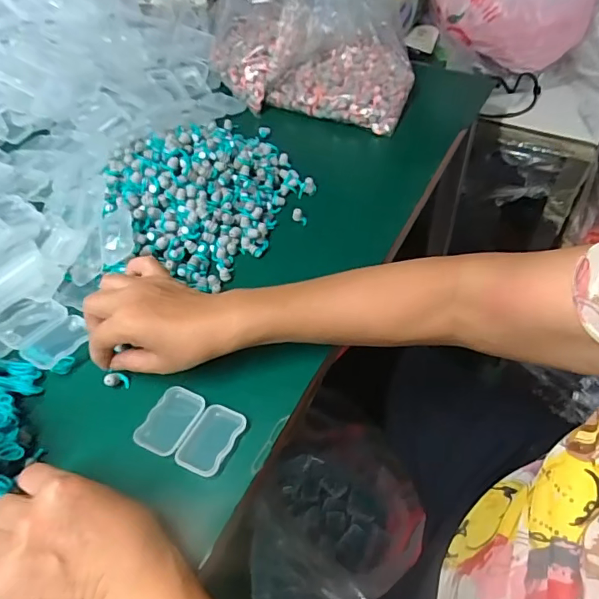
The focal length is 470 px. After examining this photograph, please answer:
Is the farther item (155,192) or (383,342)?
(155,192)

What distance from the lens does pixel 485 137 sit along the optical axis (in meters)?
0.823

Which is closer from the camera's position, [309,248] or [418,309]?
[418,309]

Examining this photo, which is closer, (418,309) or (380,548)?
(418,309)

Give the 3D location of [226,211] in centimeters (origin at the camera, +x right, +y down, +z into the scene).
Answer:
(-7.4, -9.0, 52.4)

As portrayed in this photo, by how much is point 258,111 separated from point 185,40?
17.3 centimetres

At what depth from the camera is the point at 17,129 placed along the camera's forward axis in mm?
675

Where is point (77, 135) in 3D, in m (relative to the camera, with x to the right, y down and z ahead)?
(-0.276, -0.202, 0.655)

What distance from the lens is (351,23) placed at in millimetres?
683

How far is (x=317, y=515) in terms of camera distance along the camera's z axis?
87.1 centimetres

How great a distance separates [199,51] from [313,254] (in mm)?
342

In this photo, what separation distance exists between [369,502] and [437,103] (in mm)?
705

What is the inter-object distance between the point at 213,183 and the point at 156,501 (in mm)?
319

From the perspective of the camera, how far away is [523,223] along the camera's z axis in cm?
89.0

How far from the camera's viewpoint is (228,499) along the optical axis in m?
0.353

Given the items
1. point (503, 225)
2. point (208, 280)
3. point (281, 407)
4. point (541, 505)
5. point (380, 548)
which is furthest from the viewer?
point (503, 225)

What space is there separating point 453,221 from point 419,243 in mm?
79

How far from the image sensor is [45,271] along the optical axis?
47.8cm

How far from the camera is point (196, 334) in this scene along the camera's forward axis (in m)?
0.374

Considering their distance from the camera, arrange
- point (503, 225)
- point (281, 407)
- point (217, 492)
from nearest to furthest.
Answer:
point (217, 492)
point (281, 407)
point (503, 225)

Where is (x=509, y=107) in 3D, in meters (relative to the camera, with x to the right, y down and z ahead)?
(0.366, -0.327, 0.815)

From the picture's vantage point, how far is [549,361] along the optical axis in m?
0.335

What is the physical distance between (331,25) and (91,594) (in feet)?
2.288
